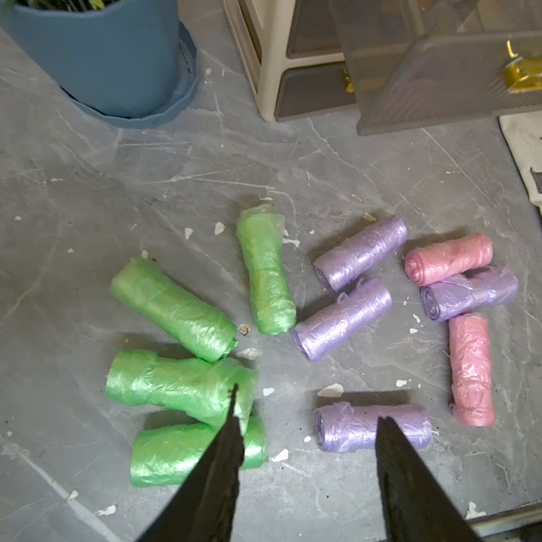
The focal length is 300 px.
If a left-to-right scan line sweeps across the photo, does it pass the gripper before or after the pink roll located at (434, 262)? before
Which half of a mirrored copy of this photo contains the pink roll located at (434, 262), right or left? left
